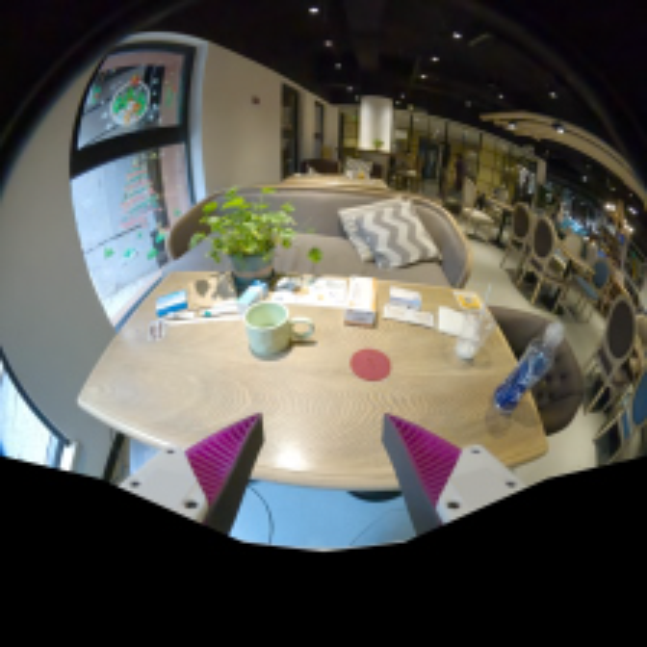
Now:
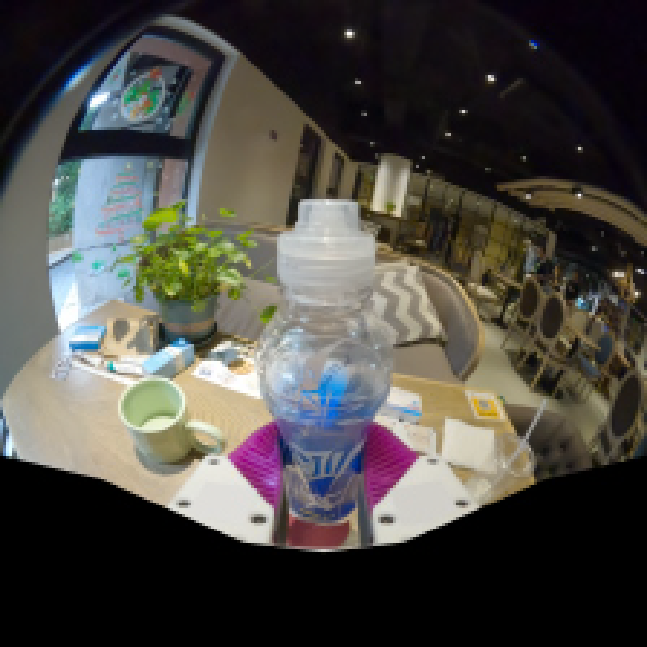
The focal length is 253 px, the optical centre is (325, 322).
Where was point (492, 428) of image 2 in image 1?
[473, 314]
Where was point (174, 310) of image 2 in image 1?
[249, 263]
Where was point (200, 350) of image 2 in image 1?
[270, 286]
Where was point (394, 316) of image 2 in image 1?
[396, 243]
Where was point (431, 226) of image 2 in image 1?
[421, 156]
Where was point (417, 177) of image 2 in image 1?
[400, 113]
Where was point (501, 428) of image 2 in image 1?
[480, 315]
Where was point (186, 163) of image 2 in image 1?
[183, 145]
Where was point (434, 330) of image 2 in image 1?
[431, 252]
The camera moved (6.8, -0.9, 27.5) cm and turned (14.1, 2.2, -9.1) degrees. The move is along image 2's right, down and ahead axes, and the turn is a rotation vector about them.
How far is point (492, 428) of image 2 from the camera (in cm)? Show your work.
Same point in image 1: (473, 314)
Lens distortion: too large to triangulate
Depth by eye: about 41.8 cm
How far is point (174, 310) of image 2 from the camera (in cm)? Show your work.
Same point in image 1: (249, 263)
Lens distortion: too large to triangulate
Depth by eye: about 43.1 cm
